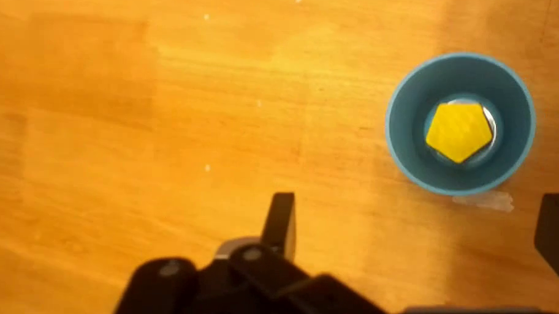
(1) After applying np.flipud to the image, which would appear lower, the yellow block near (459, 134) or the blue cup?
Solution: the blue cup
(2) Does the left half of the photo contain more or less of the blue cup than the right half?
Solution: less
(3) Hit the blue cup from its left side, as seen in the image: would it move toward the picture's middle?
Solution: no
